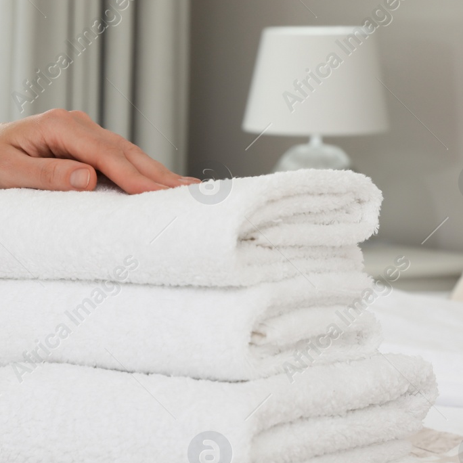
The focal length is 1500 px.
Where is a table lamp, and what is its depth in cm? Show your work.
Position in the image: (316, 91)
Edge pixels: (282, 170), (344, 27)
Span in pixels = √((344 − 282)² + (170 − 27)²) = 156 px
Actual span ≈ 27.3 cm
Distance from the camera = focal length × actual span / span in pixels = 1500 × 27.3 / 156 = 262.5 cm
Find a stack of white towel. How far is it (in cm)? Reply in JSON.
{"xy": [149, 392], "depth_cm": 83.4}
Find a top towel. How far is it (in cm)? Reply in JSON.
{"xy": [162, 231], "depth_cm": 84.3}
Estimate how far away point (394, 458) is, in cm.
92.6
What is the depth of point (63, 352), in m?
0.896
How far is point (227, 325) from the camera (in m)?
0.833
